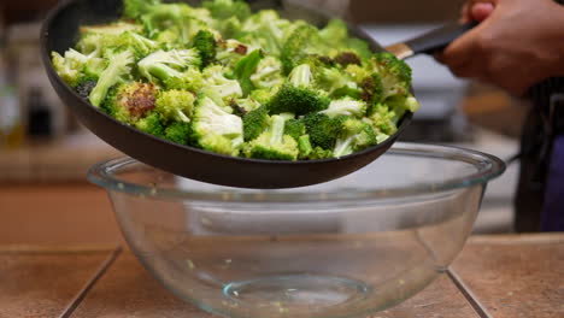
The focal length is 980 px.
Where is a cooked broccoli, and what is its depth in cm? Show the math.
Position in the image: (170, 66)
Endpoints: (139, 69), (199, 65)
Size in pixels = sqrt((199 - 139)**2 + (69 - 65)**2) = 60 px
Actual size ~ 4.1 cm
Distance from the camera = focal length * actual size / size in pixels = 980 * 4.1 / 60 = 67.0 cm
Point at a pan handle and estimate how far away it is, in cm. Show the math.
Position in the image: (430, 40)
Endpoints: (392, 53), (477, 24)
Size in pixels = sqrt((477 - 392)**2 + (53 - 24)**2) = 90 px
Actual size ~ 7.4 cm
Distance from the camera = focal length * actual size / size in pixels = 980 * 7.4 / 90 = 80.6 cm
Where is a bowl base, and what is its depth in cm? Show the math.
Position in the image: (297, 292)
Endpoints: (223, 292), (369, 290)
Size in pixels = sqrt((369 - 223)**2 + (292 - 290)**2) = 146 px
Actual size ~ 9.6 cm
Distance from the camera = focal length * actual size / size in pixels = 980 * 9.6 / 146 = 64.4 cm
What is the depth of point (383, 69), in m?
0.716
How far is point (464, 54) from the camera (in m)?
0.818
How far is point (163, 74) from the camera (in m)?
0.667
